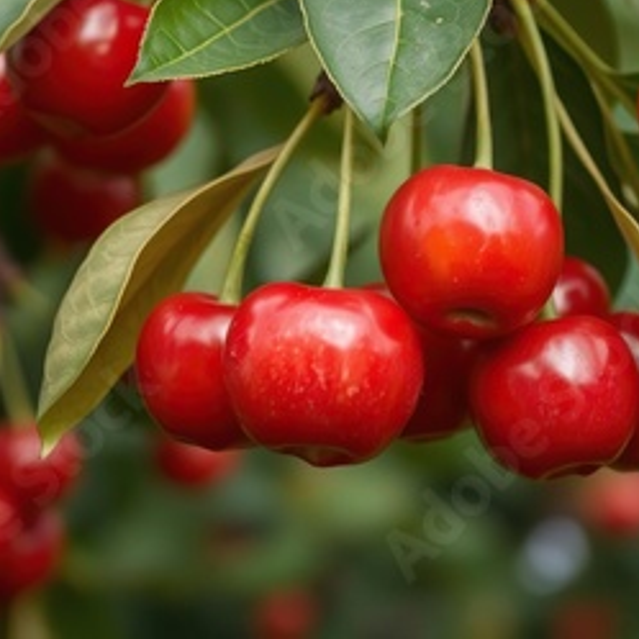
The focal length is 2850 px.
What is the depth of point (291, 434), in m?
0.322
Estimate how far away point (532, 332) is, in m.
0.335
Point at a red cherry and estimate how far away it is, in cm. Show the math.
Location: (322, 370)
Endpoints: (227, 342), (417, 399)
Apparent size = sqrt((417 - 227)^2 + (399 - 342)^2) = 198 px
True size ≈ 2.2 cm
Depth = focal length * true size / apparent size = 2850 * 2.2 / 198 = 31.7 cm
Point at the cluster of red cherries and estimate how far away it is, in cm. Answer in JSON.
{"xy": [437, 350], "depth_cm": 34.5}
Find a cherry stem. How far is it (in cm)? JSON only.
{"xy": [547, 93], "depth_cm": 34.8}
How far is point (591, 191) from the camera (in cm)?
38.5
